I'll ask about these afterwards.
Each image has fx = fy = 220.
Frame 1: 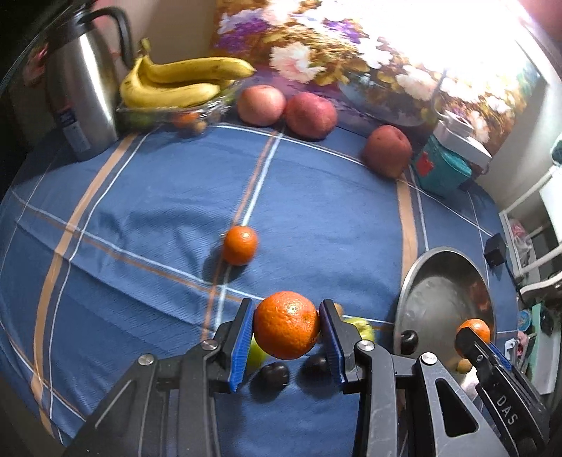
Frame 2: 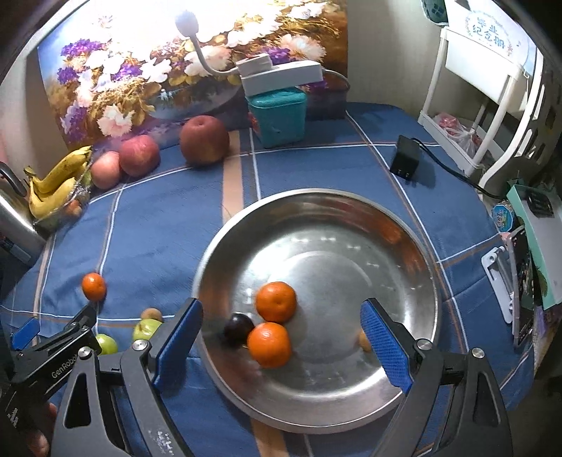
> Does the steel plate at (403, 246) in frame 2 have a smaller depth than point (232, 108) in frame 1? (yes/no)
Yes.
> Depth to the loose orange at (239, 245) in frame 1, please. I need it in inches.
7.1
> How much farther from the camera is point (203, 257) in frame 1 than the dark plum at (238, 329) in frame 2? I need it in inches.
1.0
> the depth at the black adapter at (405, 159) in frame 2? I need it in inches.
10.0
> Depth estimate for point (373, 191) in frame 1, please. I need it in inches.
10.8
